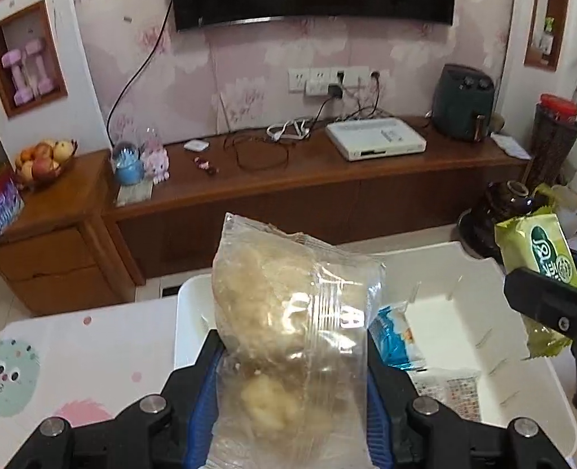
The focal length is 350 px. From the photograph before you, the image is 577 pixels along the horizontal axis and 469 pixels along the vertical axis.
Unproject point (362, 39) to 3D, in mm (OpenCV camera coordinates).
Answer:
(297, -779, 1208)

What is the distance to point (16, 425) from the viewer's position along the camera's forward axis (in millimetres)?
267

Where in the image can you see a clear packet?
[292,350]

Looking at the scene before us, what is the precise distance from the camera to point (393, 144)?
1.185 metres

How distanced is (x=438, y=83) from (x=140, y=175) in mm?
1282

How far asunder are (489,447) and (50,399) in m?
0.426

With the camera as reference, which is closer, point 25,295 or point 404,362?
point 404,362

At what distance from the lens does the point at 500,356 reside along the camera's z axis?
11.63 inches

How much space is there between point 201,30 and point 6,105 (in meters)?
0.791

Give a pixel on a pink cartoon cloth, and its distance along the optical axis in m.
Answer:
(61, 355), 0.343 m

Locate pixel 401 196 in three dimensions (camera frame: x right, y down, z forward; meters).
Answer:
(0.428, -0.146, 1.268)

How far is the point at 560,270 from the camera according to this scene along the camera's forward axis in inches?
4.83

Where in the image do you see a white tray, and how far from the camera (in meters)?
(456, 276), 0.366 meters

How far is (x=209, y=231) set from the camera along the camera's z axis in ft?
3.927

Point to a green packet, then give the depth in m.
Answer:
(534, 248), 0.125 m

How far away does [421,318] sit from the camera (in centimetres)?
36.8

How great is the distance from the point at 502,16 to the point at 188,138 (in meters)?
1.579

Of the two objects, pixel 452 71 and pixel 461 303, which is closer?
pixel 461 303

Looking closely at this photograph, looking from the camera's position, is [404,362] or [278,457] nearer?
[278,457]

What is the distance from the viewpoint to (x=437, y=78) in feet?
4.487

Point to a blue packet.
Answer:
(393,338)

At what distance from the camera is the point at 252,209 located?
1.168 meters
